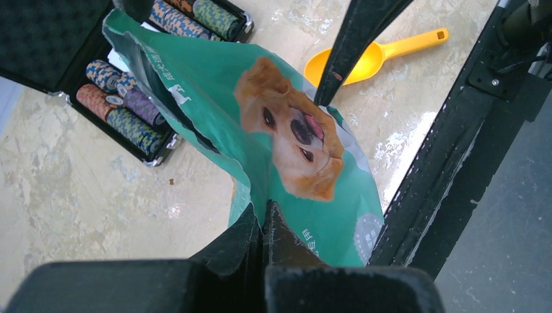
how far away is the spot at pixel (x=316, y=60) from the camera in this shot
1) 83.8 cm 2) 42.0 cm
2) 42.0 cm
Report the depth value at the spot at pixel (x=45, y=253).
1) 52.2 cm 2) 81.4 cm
1) 52.2 cm
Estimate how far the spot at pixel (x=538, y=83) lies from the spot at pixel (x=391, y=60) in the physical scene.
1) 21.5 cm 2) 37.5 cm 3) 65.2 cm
1) 21.5 cm
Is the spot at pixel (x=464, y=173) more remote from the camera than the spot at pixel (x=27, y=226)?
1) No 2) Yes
1) No
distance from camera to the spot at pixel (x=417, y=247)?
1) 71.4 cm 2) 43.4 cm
2) 43.4 cm
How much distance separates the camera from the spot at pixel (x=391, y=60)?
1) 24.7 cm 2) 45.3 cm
2) 45.3 cm
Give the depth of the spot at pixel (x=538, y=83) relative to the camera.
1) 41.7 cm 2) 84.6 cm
1) 41.7 cm
